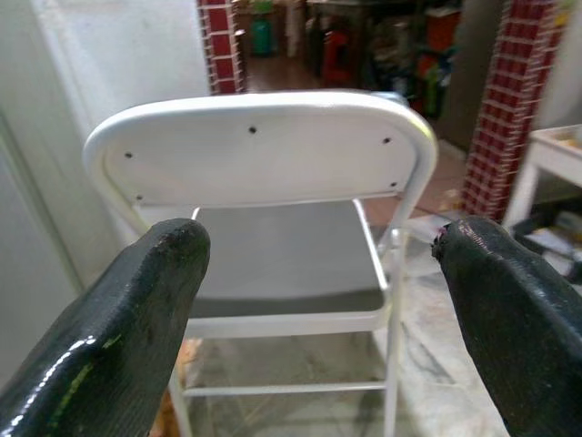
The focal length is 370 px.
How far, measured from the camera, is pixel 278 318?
555 mm

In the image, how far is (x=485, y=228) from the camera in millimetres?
87

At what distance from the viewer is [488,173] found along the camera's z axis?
1321 mm

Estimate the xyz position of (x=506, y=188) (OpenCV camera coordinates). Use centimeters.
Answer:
(77.0, -9.3, 130.0)

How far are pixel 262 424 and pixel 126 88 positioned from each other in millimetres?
819

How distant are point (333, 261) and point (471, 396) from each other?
526 millimetres

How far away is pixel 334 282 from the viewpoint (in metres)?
0.602

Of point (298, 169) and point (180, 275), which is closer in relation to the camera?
point (180, 275)

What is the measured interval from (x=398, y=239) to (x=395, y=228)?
1.8 cm

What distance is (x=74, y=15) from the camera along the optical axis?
0.738m

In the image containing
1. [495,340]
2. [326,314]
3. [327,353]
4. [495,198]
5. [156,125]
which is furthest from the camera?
[495,198]

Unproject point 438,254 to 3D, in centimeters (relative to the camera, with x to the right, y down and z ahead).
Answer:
(4.1, 1.1, 10.1)

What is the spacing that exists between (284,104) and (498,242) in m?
0.277

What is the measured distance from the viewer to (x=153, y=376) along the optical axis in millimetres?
70

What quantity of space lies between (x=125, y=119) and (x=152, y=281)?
31.3 cm

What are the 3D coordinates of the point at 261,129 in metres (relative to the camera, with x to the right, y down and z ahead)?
(-0.027, -0.081, 0.354)

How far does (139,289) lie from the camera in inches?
2.55

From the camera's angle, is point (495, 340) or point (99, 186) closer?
point (495, 340)

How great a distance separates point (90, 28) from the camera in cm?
75.5

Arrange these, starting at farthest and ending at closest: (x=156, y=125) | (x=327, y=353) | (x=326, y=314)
1. (x=327, y=353)
2. (x=326, y=314)
3. (x=156, y=125)

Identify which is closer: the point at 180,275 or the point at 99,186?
the point at 180,275

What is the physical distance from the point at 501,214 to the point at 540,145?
0.310 m

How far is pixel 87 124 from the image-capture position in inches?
32.60
